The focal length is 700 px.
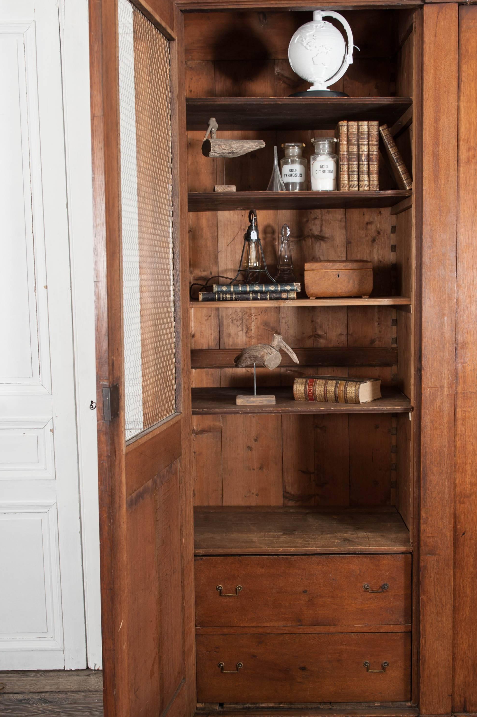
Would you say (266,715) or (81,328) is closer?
(266,715)

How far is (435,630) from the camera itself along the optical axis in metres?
2.17

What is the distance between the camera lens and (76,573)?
2.78 m

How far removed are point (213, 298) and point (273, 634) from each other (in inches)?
43.5

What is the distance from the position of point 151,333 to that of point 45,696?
5.24ft

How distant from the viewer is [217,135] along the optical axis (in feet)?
8.35

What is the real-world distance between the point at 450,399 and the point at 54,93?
182 centimetres

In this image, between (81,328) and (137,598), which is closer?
(137,598)

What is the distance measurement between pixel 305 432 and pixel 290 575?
1.93ft

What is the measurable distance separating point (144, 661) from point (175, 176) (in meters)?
1.35

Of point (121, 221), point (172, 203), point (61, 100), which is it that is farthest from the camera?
point (61, 100)

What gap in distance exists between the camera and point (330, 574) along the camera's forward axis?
7.27 ft

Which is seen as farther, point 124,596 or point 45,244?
point 45,244

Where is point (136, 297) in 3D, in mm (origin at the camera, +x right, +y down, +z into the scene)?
(-260, -154, 1784)

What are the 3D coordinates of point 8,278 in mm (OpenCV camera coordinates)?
(-886, -309, 2711)

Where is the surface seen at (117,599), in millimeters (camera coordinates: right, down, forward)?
(-275, 547, 1587)

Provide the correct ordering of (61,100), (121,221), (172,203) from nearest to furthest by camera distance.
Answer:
(121,221)
(172,203)
(61,100)

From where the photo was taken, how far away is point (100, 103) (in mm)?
1506

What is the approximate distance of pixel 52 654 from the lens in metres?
2.80

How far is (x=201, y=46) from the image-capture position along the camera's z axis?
253 cm

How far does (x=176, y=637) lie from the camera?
206cm

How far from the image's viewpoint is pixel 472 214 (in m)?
2.09

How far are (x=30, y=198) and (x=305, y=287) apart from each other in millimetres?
1125
